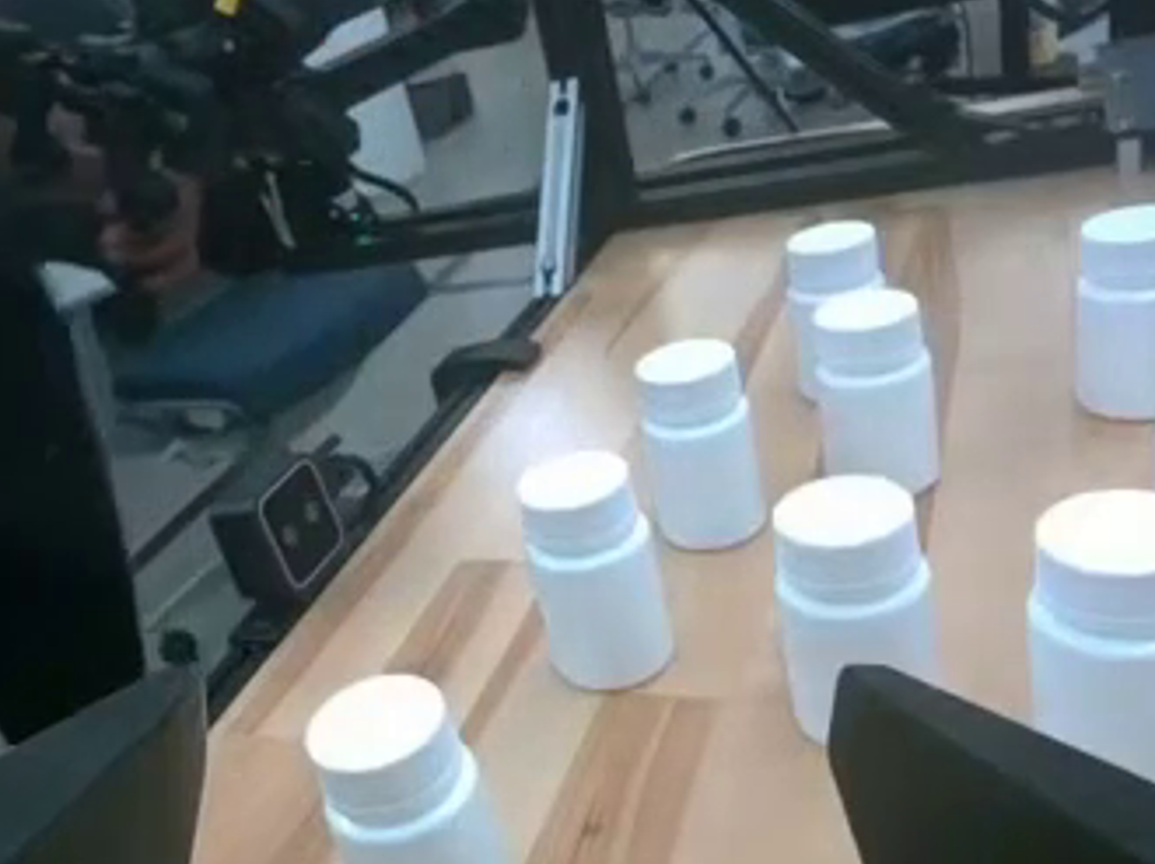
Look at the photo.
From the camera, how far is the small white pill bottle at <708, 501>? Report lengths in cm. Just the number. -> 41
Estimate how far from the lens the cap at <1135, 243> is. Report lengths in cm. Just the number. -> 39
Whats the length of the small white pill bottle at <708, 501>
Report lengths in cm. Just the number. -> 8
